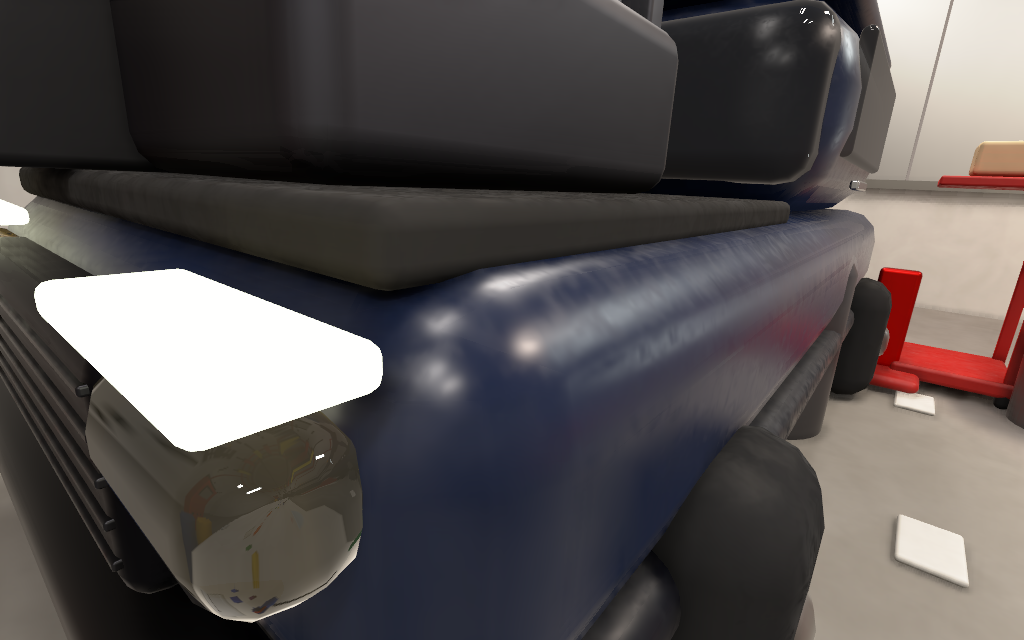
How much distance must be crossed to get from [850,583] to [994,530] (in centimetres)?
58.0

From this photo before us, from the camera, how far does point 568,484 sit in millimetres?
334

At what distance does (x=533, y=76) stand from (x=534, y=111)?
0.046 metres

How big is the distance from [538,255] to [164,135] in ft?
1.992

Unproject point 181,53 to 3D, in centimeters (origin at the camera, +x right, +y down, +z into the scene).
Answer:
(-40.2, -32.4, 60.1)

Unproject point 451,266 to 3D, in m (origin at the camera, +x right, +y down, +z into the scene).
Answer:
(-0.042, -0.037, 0.342)

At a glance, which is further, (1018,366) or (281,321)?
(1018,366)

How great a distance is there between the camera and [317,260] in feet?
1.119

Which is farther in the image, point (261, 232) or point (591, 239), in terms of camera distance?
point (591, 239)

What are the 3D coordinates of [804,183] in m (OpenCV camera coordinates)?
(0.783, -0.365, 1.322)

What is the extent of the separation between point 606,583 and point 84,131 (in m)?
0.926

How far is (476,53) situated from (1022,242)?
498.0 cm

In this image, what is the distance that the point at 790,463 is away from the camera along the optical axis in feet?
2.194

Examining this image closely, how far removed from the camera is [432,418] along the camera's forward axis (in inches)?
11.49

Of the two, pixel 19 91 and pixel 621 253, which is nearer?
pixel 621 253

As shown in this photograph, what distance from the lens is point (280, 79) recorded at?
48.0 cm

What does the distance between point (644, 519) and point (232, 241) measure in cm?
44.9

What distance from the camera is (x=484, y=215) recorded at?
0.359m

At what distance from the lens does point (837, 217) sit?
5.901 feet

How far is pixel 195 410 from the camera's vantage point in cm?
19.3

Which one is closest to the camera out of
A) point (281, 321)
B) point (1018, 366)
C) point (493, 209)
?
point (281, 321)

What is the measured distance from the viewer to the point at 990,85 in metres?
3.638

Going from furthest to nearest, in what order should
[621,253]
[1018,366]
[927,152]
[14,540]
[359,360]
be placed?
[927,152]
[1018,366]
[14,540]
[621,253]
[359,360]
